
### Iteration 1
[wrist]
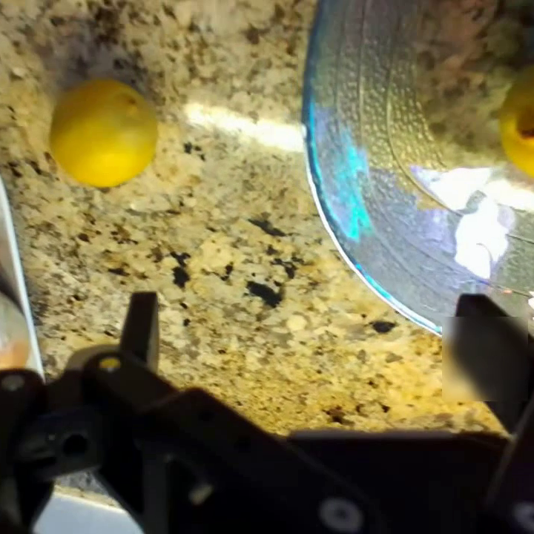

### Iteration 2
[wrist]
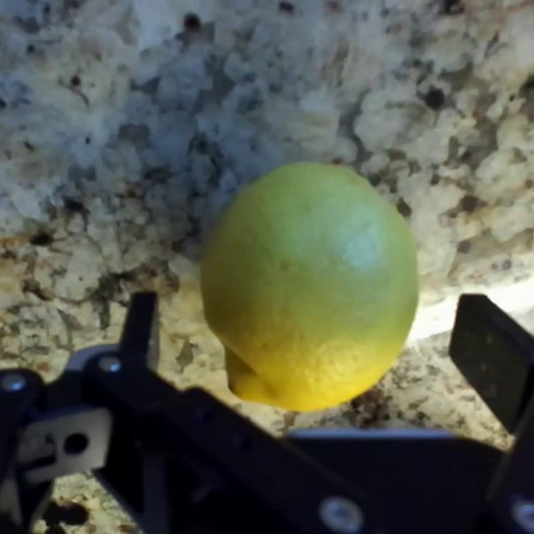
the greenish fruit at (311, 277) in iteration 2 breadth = 0.058 metres
